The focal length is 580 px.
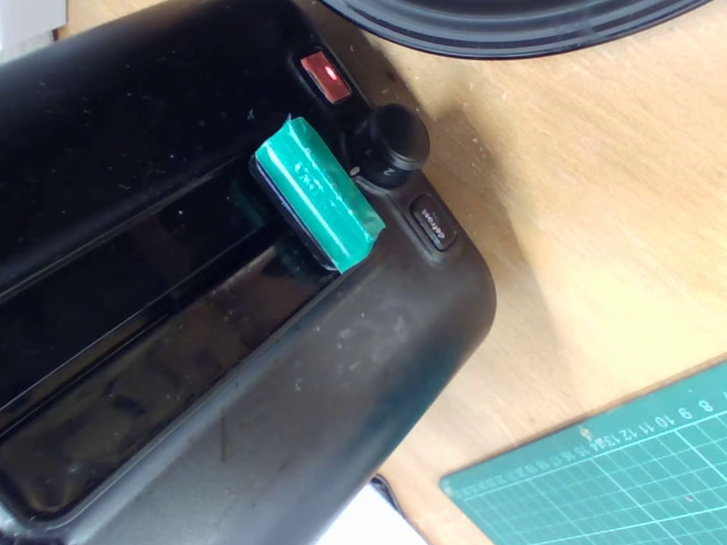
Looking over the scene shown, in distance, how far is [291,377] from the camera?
7.14 inches

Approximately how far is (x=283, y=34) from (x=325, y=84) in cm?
2.3

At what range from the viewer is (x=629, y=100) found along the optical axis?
0.184 m

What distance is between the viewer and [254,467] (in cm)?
17.0

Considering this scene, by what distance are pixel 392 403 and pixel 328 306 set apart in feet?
0.138

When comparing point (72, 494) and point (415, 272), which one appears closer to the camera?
point (72, 494)

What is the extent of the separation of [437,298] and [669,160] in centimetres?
8.7

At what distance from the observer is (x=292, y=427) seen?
17.8cm

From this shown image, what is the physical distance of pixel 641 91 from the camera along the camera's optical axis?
7.13 inches

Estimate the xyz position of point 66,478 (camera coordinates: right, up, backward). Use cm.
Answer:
(-7.3, -5.1, -14.4)

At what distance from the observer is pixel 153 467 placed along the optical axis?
0.507ft

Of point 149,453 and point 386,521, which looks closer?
point 149,453

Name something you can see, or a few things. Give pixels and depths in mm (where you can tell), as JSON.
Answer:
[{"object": "round black knob", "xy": [390, 143], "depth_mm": 200}, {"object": "lit red button", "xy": [325, 77], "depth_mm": 215}, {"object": "lever", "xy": [317, 193]}, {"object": "small dark button", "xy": [432, 222], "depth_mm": 222}]

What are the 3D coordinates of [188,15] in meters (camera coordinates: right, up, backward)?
(-0.059, 0.086, -0.201)

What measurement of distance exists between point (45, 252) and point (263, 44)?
4.12 inches

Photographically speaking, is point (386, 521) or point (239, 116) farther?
point (386, 521)

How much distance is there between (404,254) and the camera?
0.213 meters

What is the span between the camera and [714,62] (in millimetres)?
165
